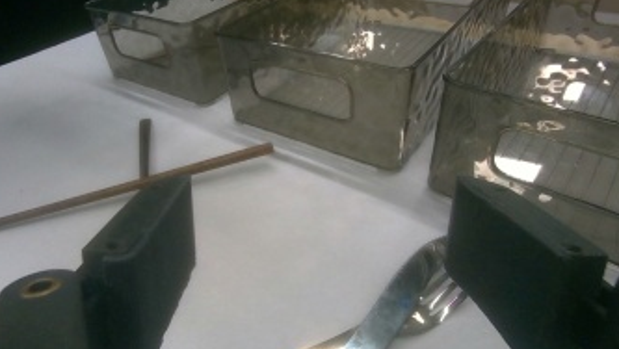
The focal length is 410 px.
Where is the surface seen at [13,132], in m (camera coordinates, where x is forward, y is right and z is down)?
(0.347, -0.267, -0.038)

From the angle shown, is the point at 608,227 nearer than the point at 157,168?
Yes

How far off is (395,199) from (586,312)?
0.188 metres

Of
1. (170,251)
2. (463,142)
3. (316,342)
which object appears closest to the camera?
(170,251)

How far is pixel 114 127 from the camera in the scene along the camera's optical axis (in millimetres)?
346

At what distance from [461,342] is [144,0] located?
444mm

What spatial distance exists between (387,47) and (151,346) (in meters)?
0.414

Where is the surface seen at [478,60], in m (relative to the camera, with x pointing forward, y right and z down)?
(0.249, 0.101, -0.069)

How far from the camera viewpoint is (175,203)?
0.277 feet

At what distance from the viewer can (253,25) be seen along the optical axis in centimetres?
32.9

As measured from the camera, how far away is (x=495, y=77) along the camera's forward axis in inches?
11.56

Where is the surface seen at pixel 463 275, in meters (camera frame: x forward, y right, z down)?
(0.098, 0.036, 0.024)

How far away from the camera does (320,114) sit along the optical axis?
281 mm

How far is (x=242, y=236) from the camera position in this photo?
240 millimetres

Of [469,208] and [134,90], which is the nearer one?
[469,208]

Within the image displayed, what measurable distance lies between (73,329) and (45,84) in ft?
1.510

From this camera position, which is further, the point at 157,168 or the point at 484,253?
the point at 157,168

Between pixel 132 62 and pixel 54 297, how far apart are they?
375 mm

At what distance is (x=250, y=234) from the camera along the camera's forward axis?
24.2 cm

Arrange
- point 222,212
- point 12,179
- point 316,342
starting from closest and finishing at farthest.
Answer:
1. point 316,342
2. point 222,212
3. point 12,179

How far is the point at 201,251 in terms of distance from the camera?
0.233 metres

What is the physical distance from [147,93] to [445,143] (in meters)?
0.289

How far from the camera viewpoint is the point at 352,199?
26.1 centimetres
